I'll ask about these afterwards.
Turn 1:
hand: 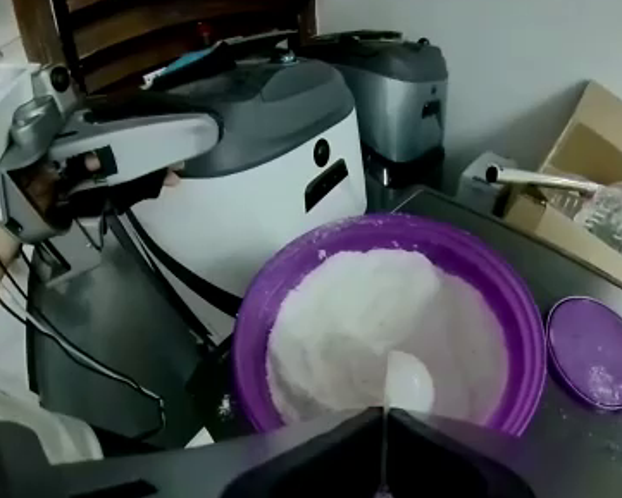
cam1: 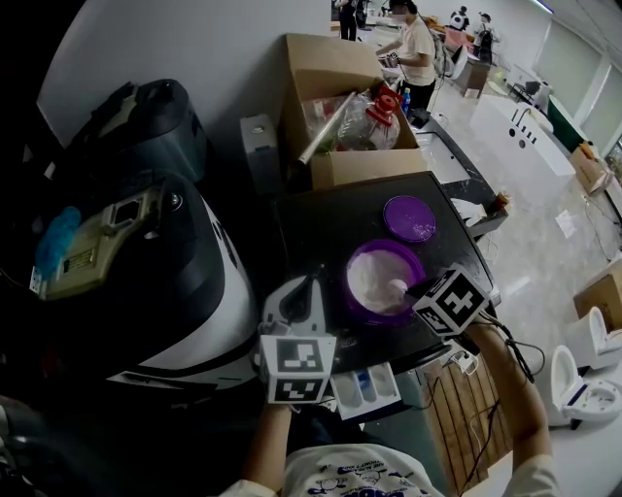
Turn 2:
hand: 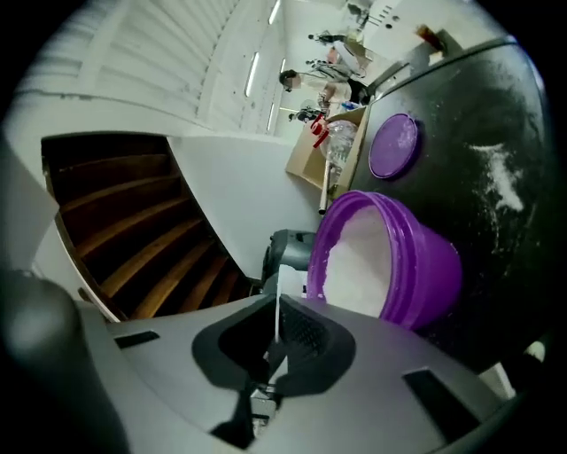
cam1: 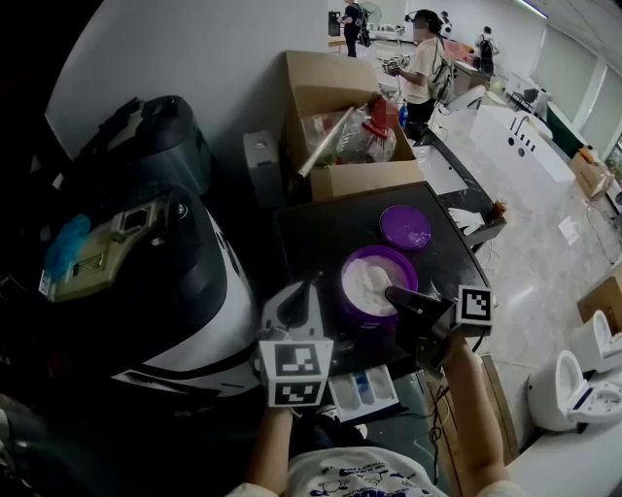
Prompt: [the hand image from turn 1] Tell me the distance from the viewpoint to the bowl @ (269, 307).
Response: 16 centimetres.

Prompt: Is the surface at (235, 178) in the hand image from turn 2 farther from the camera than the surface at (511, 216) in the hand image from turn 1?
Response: Yes.

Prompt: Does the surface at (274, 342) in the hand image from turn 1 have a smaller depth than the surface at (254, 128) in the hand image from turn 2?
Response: Yes.

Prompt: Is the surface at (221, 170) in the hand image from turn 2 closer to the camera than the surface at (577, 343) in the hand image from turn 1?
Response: No.

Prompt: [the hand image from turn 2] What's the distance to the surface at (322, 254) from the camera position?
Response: 21 centimetres.

